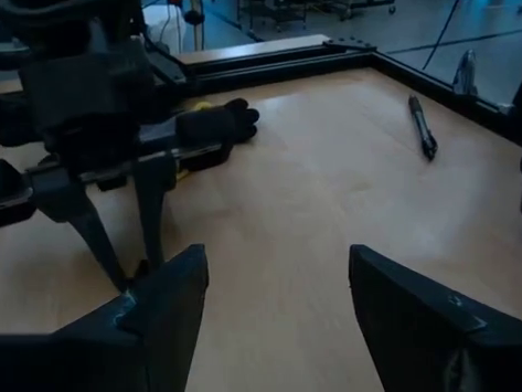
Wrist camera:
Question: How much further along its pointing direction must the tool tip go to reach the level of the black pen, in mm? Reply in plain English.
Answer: Still 251 millimeters.

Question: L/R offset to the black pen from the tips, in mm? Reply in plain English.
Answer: Should be 170 millimeters to the right.

